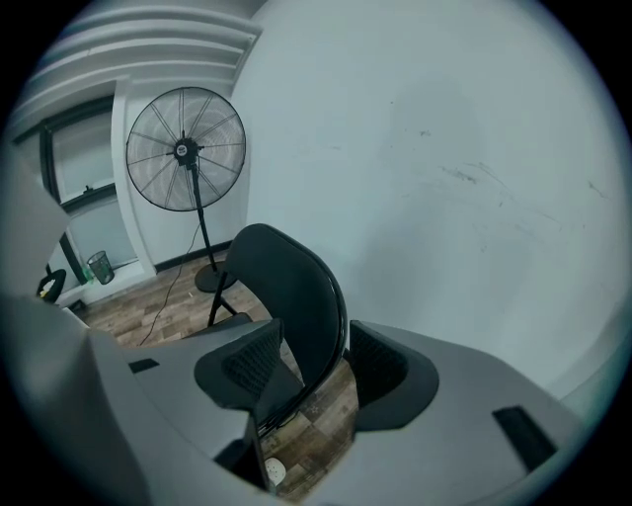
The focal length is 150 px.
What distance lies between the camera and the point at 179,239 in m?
1.167

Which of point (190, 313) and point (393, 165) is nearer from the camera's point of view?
point (393, 165)

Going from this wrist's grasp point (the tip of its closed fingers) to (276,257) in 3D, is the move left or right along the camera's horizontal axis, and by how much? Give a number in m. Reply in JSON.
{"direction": "left", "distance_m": 0.079}

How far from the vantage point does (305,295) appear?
0.874 feet

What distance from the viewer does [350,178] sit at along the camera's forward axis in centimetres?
46.0

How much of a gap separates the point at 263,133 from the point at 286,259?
849 mm

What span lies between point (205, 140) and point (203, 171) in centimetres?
19.9

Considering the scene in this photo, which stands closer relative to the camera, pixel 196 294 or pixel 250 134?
pixel 250 134

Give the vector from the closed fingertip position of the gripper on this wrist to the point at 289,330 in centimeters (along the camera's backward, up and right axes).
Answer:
(-18.9, -11.5, -5.0)

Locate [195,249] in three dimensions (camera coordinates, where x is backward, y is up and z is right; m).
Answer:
(-1.335, 0.028, -1.291)

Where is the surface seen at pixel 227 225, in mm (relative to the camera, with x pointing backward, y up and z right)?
(-1494, 291, -979)

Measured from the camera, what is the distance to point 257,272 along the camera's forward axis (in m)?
0.360

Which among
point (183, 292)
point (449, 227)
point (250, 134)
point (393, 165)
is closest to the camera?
point (449, 227)

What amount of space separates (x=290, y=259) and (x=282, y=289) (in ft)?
0.220

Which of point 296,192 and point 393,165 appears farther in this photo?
point 296,192

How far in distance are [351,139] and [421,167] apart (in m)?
0.237

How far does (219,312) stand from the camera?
0.939 meters

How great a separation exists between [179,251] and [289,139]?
4.954 ft

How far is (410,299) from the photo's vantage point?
0.434m

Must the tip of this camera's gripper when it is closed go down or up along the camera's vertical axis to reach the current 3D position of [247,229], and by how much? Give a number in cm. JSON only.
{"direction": "up", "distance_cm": 11.7}

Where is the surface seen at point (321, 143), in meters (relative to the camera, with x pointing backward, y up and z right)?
(-0.487, 0.406, 0.019)

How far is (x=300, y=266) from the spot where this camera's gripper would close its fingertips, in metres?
0.173

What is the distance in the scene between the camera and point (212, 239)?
144.3 cm

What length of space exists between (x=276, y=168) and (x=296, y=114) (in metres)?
0.284

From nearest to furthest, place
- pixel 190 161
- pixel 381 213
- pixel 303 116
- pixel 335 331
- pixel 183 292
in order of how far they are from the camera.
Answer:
pixel 335 331 → pixel 381 213 → pixel 303 116 → pixel 190 161 → pixel 183 292

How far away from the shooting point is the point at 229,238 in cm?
158.7

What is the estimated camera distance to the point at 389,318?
0.509 meters
